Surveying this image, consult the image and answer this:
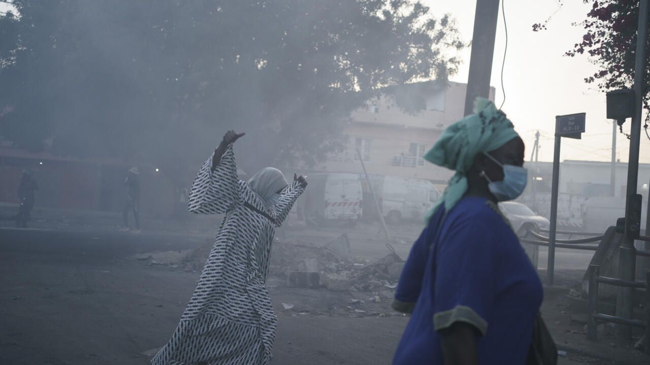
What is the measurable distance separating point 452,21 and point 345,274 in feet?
47.4

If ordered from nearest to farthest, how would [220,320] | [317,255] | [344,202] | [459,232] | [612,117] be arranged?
[459,232]
[220,320]
[612,117]
[317,255]
[344,202]

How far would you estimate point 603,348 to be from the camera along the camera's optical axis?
19.9 feet

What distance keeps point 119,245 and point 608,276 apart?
11.0 meters

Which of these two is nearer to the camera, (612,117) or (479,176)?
(479,176)

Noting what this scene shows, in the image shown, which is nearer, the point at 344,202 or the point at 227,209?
the point at 227,209

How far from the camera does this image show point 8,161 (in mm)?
26922

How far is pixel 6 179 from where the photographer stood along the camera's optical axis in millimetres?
26875

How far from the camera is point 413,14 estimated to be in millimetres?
20656

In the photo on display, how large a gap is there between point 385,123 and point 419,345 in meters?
36.0

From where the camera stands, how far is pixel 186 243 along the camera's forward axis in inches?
613

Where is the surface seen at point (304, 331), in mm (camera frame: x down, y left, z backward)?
(1782, 239, -6480)

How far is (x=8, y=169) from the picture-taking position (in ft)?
88.3

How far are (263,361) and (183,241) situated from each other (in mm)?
13348

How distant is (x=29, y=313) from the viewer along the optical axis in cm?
638

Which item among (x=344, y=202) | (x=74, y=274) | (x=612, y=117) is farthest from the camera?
(x=344, y=202)

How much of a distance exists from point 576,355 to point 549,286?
10.6 ft

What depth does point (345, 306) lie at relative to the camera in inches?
327

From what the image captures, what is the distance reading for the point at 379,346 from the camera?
5988 millimetres

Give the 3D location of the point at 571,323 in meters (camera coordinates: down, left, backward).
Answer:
(1.87, -3.27, -7.21)

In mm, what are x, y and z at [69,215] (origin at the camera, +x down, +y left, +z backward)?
(1384, 10808, -22984)

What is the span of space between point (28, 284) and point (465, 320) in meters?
8.29

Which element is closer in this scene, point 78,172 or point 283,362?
point 283,362
